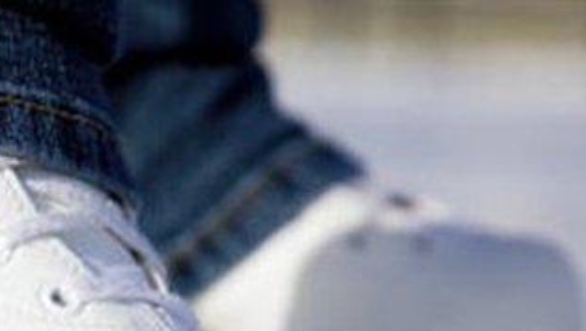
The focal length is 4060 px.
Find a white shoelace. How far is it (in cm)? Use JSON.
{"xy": [81, 217], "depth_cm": 125.5}
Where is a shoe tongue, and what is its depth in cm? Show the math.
Location: (68, 202)
Edge pixels: (30, 169), (148, 279)
Span in pixels = √((148 - 30)² + (279 - 169)²) = 161 px
Physical span ≈ 5.0 cm
Depth = focal length · physical span / span in pixels = 4060 · 5.0 / 161 = 126.1 cm
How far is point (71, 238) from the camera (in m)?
1.253
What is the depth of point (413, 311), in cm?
161.8
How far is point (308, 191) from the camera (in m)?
1.644
